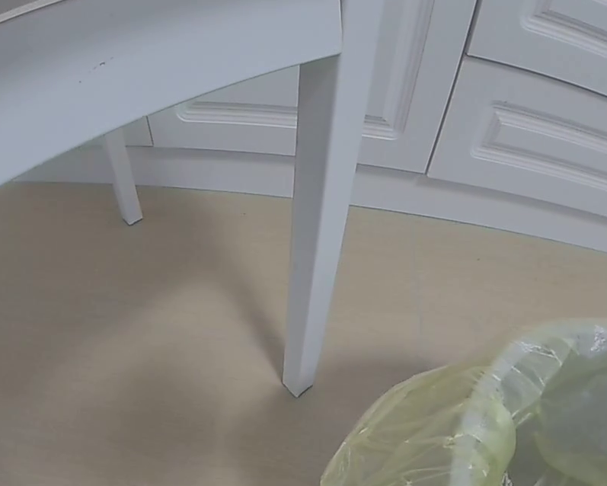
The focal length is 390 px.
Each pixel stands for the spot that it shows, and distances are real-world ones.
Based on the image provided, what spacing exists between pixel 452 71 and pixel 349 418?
1.383 ft

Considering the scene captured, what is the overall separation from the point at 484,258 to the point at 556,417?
373mm

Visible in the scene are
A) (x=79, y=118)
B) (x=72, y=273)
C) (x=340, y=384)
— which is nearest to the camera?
(x=79, y=118)

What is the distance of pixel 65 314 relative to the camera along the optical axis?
46.1cm

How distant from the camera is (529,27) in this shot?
40.2 centimetres

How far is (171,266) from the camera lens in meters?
0.529

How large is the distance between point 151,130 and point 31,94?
20.29 inches

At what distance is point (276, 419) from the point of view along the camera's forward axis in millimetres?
385

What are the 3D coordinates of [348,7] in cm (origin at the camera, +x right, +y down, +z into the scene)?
(1.9, -9.5, 15.1)

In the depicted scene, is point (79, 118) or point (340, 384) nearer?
point (79, 118)

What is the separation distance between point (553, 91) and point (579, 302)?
31.1 centimetres

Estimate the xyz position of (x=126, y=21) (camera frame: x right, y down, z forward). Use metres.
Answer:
(-0.045, -0.061, 0.095)

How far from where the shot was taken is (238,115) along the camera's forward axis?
539mm

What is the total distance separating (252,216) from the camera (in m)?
0.610

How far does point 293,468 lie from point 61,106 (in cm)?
36.9

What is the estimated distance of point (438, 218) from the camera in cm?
63.4

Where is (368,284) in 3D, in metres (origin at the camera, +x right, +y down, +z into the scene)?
(0.088, 0.054, 0.530)

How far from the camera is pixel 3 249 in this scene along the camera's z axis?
21.21 inches

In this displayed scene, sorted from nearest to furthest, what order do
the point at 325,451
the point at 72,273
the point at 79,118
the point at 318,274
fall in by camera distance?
the point at 79,118 < the point at 318,274 < the point at 325,451 < the point at 72,273

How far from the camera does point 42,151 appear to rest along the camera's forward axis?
0.095m

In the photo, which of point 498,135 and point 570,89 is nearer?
point 570,89

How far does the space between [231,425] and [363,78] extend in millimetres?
344

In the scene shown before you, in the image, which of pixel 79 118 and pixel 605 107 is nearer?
pixel 79 118
